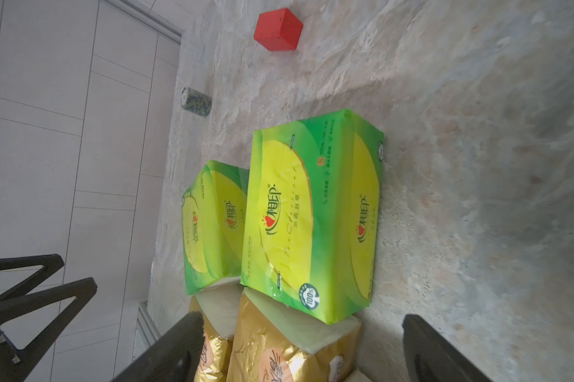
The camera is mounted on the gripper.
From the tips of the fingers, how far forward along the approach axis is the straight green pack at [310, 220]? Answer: 0.069 m forward.
